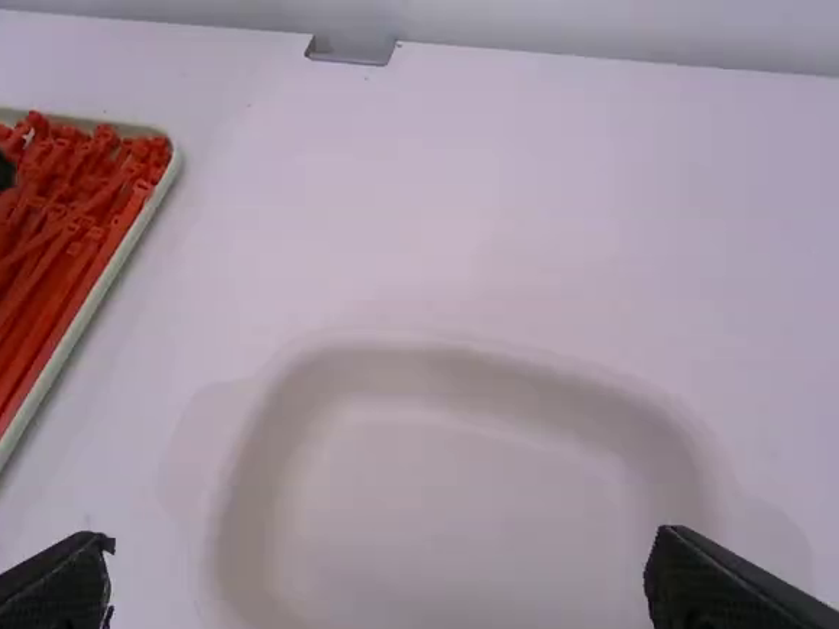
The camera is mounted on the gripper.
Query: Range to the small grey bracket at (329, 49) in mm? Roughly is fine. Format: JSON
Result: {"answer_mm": 429}
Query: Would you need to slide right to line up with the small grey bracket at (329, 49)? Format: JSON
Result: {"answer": false}
